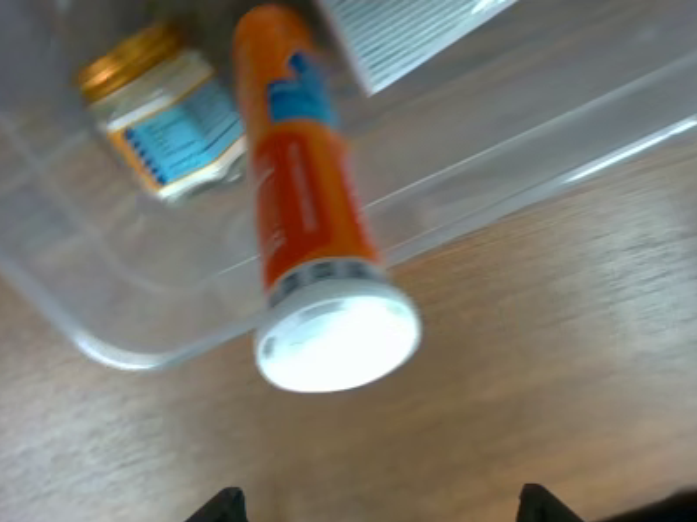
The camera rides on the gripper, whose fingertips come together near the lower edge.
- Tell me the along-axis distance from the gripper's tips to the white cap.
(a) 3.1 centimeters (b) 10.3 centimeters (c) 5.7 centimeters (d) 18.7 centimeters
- a
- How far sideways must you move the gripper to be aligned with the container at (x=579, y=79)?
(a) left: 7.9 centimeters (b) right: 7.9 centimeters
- b
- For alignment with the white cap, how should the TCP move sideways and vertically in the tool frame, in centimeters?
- left: 0.9 centimeters; up: 1.8 centimeters
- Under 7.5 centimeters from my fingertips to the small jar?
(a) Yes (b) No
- b
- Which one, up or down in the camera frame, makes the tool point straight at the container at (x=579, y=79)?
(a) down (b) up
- b
